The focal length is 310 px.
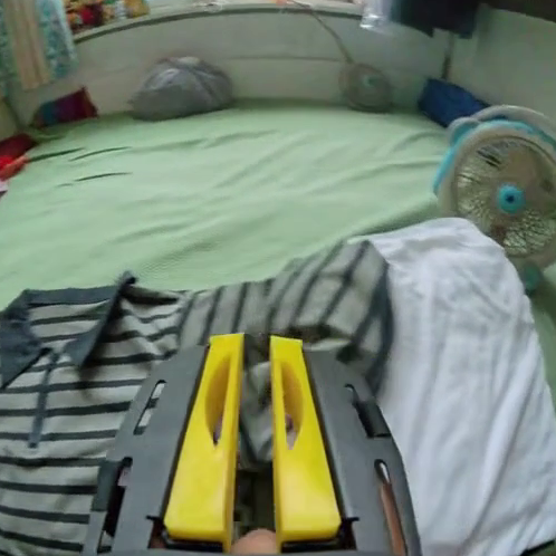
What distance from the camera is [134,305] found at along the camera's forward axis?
42.1cm

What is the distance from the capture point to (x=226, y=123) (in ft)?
3.503

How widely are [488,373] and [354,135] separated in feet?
2.992

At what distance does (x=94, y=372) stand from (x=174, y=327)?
12.6 centimetres

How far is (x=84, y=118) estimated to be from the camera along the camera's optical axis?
1261 millimetres

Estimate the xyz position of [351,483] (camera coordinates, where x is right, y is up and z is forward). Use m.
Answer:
(0.018, -0.046, 0.060)

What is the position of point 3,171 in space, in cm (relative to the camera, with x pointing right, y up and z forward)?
(-97.7, 45.6, 86.1)

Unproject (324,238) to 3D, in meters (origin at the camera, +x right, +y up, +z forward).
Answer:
(0.081, 0.071, 0.550)

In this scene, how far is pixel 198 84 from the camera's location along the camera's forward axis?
1.122 metres

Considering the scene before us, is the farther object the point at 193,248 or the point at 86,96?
the point at 86,96

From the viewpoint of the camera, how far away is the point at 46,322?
415 mm

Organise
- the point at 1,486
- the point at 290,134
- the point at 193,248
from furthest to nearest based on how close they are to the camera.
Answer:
the point at 290,134, the point at 193,248, the point at 1,486

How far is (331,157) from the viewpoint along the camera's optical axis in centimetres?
82.9

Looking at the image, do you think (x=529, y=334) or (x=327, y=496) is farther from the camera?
(x=529, y=334)

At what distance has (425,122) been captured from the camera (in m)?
1.196

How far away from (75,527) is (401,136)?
1.263 metres

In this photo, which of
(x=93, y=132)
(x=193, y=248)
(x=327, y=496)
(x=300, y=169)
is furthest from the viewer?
(x=93, y=132)

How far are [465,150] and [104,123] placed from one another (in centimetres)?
135.2

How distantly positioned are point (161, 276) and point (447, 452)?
457 millimetres

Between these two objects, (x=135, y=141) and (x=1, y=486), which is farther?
(x=135, y=141)

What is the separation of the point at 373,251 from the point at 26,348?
496 millimetres

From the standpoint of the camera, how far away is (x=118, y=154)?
90.5cm

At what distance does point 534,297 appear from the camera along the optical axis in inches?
18.57
